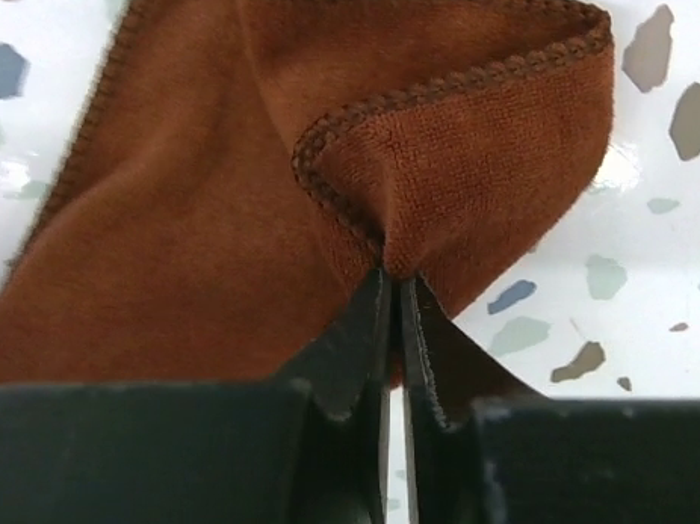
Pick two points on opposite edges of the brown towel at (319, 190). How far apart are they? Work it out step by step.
True span ≈ 11.3 cm
Endpoints: (107, 58), (481, 290)
Span in pixels = √((481 − 107)² + (290 − 58)²) = 440 px
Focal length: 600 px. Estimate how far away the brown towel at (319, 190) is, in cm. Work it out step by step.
Depth = focal length × true span ÷ span in pixels = 600 × 11.3 ÷ 440 = 15.4 cm
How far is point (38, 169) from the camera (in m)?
0.167
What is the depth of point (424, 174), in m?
0.137
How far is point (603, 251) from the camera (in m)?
0.172
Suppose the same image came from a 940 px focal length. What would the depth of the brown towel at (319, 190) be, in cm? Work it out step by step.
Depth = focal length × true span ÷ span in pixels = 940 × 11.3 ÷ 440 = 24.1 cm
